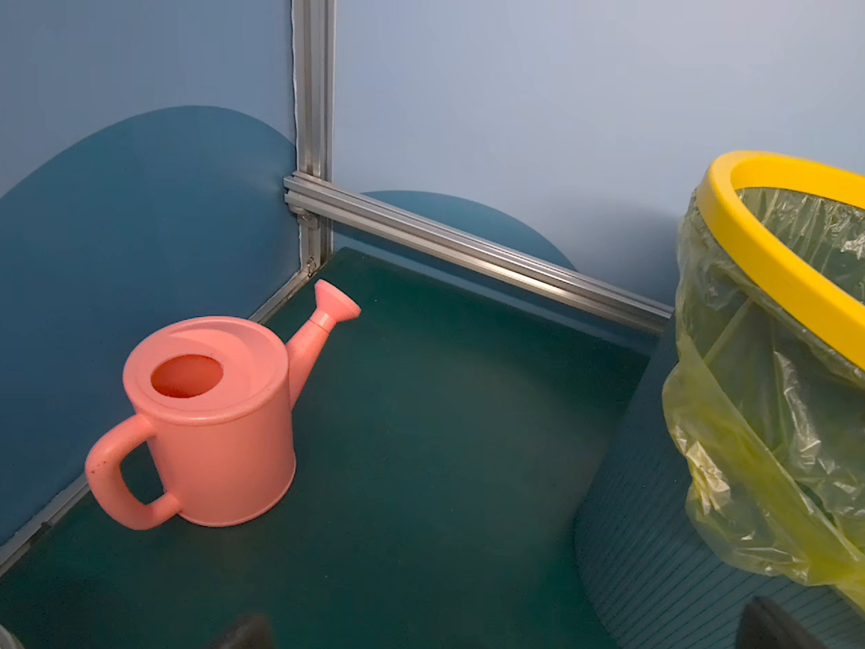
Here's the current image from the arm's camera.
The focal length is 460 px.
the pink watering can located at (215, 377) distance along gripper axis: 220 mm.
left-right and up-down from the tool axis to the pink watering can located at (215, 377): 190 mm to the left, 63 mm down.
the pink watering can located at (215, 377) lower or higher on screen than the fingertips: Higher.
